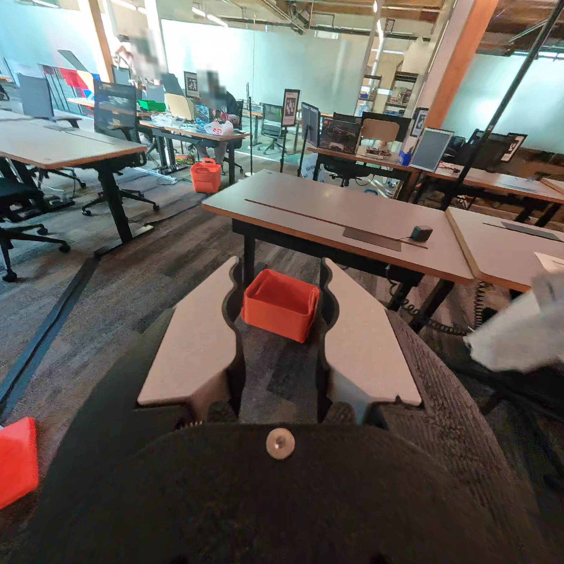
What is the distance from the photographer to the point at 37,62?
4.232 meters

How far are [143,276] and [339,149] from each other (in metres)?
2.252

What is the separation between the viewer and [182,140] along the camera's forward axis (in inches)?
119.56

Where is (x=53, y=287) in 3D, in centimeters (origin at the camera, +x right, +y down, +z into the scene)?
(-156.2, 3.9, 161.6)

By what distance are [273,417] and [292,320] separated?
1.657ft

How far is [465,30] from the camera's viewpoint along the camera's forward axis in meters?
2.253

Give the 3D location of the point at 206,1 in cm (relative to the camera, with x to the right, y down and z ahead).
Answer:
(-125.7, -466.5, 393.3)

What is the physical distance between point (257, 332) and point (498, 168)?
357.0 centimetres

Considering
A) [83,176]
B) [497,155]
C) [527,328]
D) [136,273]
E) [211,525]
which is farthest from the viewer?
[83,176]

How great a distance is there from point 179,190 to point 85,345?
94.44 inches

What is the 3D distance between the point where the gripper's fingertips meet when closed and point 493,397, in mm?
1601

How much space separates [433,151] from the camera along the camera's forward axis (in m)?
2.055

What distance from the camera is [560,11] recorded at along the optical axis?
144.5 cm

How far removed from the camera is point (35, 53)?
4.123 m

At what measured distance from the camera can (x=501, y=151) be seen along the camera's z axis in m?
2.704

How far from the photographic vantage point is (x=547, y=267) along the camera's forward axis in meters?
0.971

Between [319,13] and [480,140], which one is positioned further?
[319,13]

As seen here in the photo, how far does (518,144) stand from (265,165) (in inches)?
143.68

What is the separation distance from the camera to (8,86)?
472.2 cm

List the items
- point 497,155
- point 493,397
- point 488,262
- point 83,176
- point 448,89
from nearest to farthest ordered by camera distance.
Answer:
point 488,262
point 493,397
point 448,89
point 497,155
point 83,176

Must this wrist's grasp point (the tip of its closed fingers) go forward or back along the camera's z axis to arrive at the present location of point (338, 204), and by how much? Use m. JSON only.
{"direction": "forward", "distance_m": 1.182}

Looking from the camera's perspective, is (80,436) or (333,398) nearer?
(80,436)

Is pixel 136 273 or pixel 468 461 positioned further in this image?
pixel 136 273

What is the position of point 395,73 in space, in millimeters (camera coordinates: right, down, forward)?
(1783, -3264, 3705)

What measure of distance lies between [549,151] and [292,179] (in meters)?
4.543

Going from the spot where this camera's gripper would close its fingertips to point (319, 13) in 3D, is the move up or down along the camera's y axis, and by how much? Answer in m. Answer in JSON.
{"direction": "up", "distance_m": 4.092}

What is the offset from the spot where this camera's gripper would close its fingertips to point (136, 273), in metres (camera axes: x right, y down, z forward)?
(-1.121, -0.050, 1.669)
